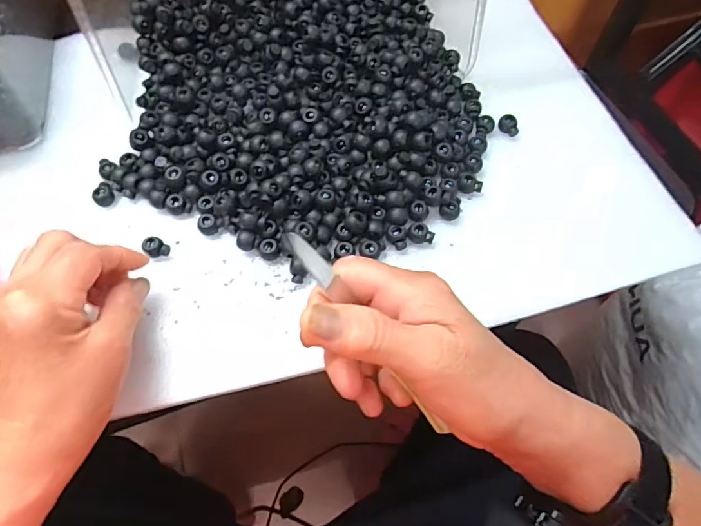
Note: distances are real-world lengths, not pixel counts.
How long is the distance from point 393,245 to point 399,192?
40 millimetres

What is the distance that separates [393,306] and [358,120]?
0.21 metres

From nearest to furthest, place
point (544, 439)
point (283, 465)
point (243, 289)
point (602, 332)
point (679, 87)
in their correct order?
point (544, 439), point (243, 289), point (602, 332), point (679, 87), point (283, 465)

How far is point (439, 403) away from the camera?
8.51 inches

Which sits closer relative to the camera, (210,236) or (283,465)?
(210,236)

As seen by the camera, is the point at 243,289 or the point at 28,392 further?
the point at 243,289

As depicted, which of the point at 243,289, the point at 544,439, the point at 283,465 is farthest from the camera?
the point at 283,465

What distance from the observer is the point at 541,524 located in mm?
261

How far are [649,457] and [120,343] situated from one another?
28.0 cm

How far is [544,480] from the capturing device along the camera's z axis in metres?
0.25

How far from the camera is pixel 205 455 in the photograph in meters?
1.00

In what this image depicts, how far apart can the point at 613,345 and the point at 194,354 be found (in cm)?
57.5

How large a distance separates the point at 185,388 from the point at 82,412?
0.07 m

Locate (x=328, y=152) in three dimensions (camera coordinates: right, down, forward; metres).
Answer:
(-0.017, -0.088, 0.385)

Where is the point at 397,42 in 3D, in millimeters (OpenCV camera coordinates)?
(43, -198, 436)

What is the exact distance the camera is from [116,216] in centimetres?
36.8

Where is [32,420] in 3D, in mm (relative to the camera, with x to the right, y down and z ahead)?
(-153, 76, 232)

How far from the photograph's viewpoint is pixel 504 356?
225mm

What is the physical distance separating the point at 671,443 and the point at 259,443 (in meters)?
0.72

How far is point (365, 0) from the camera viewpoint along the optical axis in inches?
17.52

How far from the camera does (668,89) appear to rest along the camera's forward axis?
816 millimetres

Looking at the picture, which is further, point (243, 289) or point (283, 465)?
point (283, 465)

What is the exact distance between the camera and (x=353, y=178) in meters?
0.38
